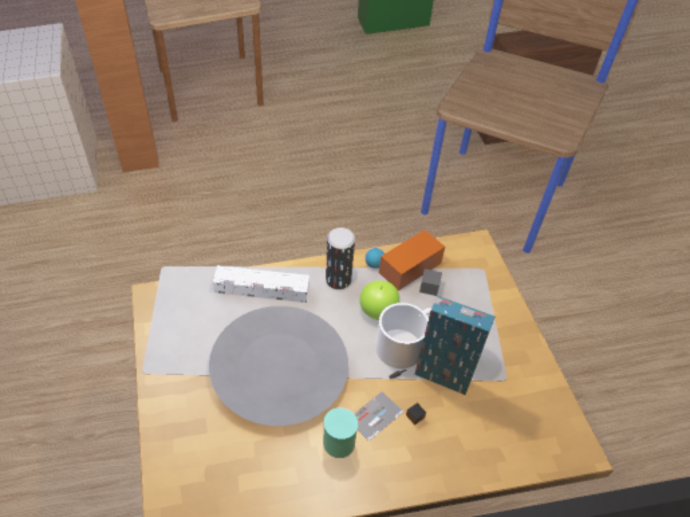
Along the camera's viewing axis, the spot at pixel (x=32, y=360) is 6.7 feet out.
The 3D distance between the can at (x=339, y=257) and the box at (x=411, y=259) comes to 0.5 feet.
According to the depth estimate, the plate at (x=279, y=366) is 4.1 feet from the camera.
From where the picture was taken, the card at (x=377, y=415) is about 3.9 feet away.
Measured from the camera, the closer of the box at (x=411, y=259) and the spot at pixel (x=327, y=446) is the spot at pixel (x=327, y=446).
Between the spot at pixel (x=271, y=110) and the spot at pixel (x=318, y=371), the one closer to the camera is the spot at pixel (x=318, y=371).
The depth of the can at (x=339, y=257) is 4.2 feet.
